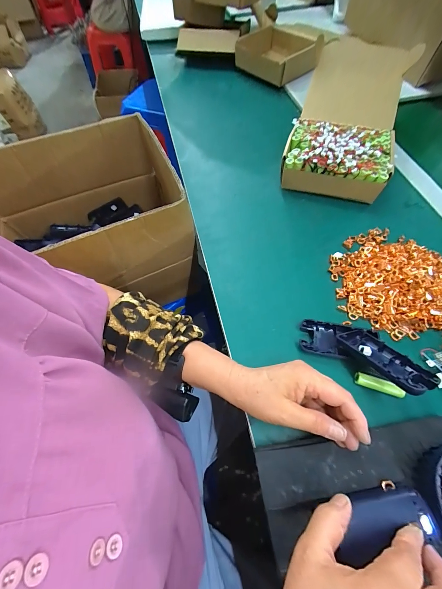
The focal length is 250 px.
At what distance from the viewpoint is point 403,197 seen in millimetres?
448

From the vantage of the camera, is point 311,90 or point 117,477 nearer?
point 117,477

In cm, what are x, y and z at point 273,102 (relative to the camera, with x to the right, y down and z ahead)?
(13.5, -49.8, 66.7)

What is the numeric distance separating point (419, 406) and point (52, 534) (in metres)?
0.362

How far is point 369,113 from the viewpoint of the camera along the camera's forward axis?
0.567m

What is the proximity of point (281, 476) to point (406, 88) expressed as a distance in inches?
32.25

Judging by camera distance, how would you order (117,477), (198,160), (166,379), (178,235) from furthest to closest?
(198,160) → (178,235) → (166,379) → (117,477)

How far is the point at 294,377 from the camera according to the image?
250 mm

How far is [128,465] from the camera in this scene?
0.662 ft

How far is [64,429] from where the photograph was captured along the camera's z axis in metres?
0.167

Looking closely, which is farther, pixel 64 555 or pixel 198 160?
pixel 198 160

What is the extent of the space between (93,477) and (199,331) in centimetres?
17.9

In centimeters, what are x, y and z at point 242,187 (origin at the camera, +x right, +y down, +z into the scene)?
(3.8, -19.8, 47.7)

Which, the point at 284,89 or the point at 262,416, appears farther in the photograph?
the point at 284,89

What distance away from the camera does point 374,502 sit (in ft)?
0.736

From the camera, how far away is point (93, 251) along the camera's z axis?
14.25 inches

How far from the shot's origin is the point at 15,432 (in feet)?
0.481

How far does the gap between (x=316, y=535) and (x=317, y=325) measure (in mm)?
212

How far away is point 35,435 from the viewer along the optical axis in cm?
15.4

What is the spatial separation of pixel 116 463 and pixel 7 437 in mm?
80

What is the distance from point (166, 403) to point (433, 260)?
412 millimetres

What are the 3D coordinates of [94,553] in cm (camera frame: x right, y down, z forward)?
(-8.2, 16.6, 15.9)

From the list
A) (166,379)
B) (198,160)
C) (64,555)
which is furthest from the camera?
(198,160)
